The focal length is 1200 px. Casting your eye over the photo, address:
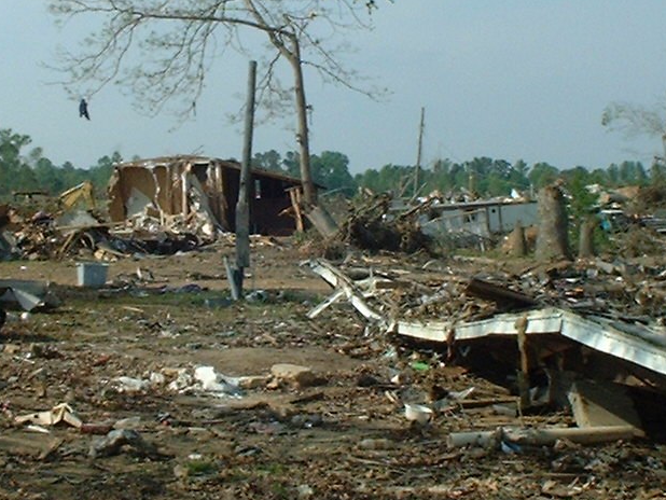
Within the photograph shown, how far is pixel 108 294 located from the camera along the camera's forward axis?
18.4 metres

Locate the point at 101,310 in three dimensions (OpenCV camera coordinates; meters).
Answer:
(-3.13, 0.82, 16.22)

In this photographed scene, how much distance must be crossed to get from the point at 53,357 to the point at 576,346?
5428mm

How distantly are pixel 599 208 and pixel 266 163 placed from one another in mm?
32549

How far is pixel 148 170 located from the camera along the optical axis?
1458 inches

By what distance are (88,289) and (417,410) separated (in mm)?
10573

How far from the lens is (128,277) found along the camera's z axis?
21.4 m

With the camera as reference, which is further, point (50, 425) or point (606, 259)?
point (606, 259)

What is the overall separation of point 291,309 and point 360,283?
219cm

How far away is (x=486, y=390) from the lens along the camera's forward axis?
33.6 ft

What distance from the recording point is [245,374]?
36.8 feet

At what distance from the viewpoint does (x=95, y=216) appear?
28630mm

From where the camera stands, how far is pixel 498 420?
30.7 ft

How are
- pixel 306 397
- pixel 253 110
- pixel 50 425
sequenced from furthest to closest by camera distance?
pixel 253 110, pixel 306 397, pixel 50 425

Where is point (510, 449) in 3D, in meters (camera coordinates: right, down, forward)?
(1.19, 1.34, 8.33)

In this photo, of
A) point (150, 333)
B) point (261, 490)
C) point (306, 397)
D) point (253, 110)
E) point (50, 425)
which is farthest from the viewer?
point (253, 110)

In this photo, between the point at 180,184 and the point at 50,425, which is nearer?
the point at 50,425

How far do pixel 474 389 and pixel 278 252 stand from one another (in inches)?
677

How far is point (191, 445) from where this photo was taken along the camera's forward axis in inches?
325

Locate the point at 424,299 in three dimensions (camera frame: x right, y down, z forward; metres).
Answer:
(0.89, 0.47, 11.93)

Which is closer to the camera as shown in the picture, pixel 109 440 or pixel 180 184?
pixel 109 440

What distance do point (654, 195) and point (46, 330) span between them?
3327cm

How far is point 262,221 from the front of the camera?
38.3 meters
